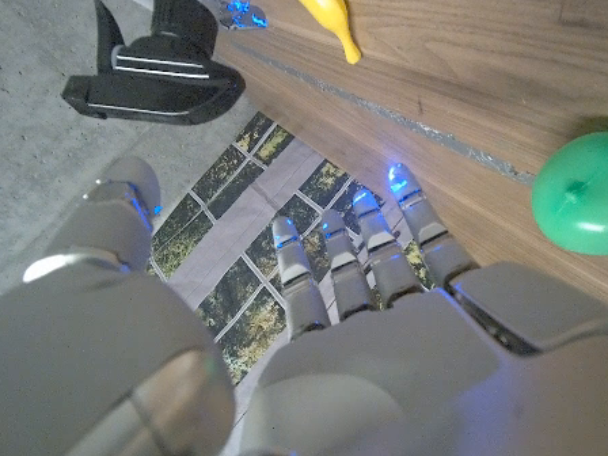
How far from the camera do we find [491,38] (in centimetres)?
19.7

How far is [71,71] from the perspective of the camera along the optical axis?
2.548 feet

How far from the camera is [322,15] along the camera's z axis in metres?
0.302

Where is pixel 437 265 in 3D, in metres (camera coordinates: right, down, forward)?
(0.047, 0.012, 0.100)

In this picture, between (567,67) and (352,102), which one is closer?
(567,67)

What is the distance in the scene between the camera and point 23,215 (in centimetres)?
86.6

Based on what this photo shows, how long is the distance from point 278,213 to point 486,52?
606 mm

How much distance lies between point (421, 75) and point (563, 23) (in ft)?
0.434

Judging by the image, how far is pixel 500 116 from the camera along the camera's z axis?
0.234 meters

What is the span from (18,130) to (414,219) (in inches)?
37.61

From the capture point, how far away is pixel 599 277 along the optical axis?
0.856 ft

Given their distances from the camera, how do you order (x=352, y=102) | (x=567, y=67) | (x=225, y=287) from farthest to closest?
(x=225, y=287)
(x=352, y=102)
(x=567, y=67)

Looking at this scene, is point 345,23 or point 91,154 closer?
point 345,23

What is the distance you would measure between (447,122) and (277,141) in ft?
2.270

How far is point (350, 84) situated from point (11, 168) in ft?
2.719

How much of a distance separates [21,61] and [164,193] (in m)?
0.388

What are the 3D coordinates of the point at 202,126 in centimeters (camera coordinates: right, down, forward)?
(-29.4, -27.9, 98.7)

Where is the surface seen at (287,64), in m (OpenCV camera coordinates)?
(-0.024, -0.256, 0.539)

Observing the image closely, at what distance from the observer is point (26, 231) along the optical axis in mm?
886

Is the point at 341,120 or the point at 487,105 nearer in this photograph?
the point at 487,105

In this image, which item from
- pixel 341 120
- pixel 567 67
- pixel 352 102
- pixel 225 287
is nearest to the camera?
pixel 567 67

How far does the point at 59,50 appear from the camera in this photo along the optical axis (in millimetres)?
750

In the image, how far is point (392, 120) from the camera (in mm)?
381
